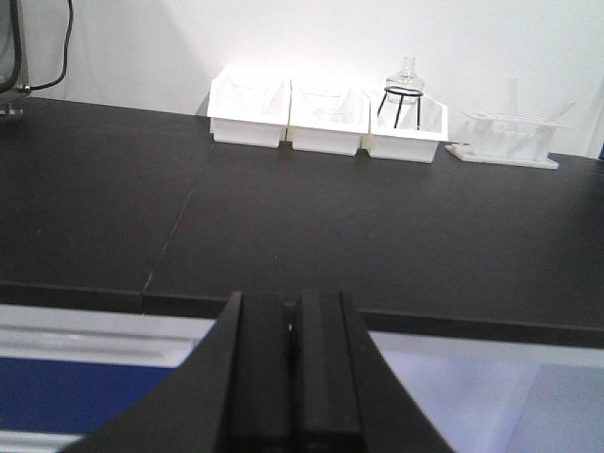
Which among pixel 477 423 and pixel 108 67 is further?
pixel 108 67

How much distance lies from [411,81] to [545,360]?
611 millimetres

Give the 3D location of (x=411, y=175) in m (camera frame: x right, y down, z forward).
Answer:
(0.227, -0.057, 0.864)

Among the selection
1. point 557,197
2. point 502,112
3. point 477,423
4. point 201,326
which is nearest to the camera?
point 201,326

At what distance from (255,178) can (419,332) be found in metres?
0.38

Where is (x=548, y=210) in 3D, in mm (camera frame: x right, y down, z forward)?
(422, 8, 764)

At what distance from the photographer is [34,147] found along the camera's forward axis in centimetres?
77.0

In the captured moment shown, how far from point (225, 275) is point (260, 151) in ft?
1.49

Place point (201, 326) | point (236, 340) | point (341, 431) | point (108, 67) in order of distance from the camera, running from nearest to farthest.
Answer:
point (341, 431), point (236, 340), point (201, 326), point (108, 67)

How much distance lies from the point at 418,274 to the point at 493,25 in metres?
0.77

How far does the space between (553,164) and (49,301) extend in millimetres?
1000

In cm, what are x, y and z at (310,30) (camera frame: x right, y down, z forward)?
(4.8, -38.9, 104.0)

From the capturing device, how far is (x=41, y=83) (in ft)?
3.50

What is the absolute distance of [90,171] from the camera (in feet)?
2.29

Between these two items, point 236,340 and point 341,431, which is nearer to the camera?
point 341,431

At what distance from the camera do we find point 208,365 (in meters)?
0.09

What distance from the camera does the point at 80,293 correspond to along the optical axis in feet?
1.43

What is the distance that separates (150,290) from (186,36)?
75.7cm

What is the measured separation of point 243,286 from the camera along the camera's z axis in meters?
0.46

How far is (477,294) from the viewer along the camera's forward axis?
50.1 centimetres

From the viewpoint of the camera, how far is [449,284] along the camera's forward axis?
513 mm

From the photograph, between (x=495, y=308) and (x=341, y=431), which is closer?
(x=341, y=431)

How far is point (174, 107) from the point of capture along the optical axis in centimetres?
110.7
